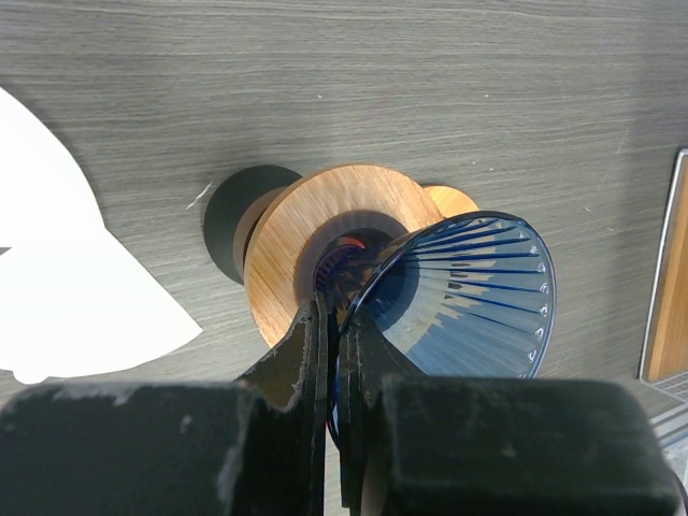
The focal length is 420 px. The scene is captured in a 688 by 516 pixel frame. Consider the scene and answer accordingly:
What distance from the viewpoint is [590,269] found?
1.545 feet

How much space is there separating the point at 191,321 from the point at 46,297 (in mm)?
92

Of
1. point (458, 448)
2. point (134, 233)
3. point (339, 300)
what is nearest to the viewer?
point (458, 448)

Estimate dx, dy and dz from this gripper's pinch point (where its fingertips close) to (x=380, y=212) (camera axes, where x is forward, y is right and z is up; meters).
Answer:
(0.025, 0.018, 0.038)

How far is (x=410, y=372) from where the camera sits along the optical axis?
0.275ft

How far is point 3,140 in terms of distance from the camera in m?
0.24

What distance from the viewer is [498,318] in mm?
168

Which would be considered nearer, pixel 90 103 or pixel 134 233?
pixel 90 103

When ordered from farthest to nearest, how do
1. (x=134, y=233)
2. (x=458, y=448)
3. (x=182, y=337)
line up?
(x=182, y=337) → (x=134, y=233) → (x=458, y=448)

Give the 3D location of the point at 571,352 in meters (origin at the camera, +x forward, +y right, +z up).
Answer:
(0.492, 0.266, -0.108)

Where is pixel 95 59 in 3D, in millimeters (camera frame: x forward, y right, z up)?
(250, -150, 120)

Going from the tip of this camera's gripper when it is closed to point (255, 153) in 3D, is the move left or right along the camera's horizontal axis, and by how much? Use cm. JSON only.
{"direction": "left", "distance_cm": 6.0}

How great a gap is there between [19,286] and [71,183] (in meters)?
0.07

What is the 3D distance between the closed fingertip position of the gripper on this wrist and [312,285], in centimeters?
2.4

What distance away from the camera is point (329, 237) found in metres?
0.17

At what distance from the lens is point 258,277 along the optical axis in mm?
166

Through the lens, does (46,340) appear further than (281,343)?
Yes

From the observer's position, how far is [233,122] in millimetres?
289

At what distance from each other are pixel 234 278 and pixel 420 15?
246mm

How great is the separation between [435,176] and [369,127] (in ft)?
0.25

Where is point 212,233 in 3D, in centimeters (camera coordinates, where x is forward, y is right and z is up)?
(29.2, -9.2, 1.8)

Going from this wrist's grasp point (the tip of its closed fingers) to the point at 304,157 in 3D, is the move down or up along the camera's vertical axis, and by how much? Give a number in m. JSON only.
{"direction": "up", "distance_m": 0.095}

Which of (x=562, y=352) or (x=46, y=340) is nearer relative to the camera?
(x=46, y=340)

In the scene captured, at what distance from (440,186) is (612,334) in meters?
0.34

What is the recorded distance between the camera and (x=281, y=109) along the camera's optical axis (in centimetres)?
29.9

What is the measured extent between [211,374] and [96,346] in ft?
0.27

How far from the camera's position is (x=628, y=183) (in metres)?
0.46
